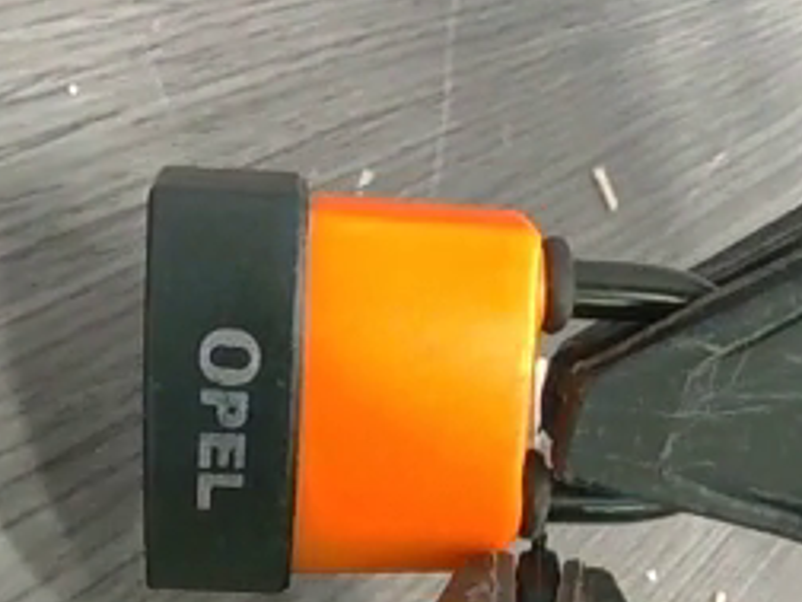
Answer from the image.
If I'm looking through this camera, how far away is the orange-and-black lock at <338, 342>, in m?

0.130 meters

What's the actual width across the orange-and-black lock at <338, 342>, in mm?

40 millimeters

